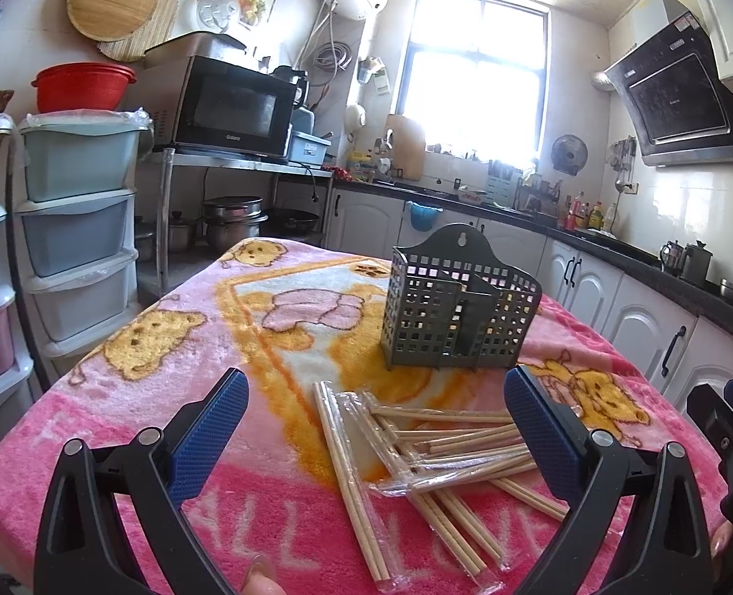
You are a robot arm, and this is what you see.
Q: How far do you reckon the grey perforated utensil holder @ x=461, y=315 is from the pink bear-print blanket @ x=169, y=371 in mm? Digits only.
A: 310
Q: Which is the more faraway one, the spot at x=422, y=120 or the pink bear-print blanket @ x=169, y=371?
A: spot at x=422, y=120
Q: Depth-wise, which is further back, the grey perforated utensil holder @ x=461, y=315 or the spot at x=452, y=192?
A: spot at x=452, y=192
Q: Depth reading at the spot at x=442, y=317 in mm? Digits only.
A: 327
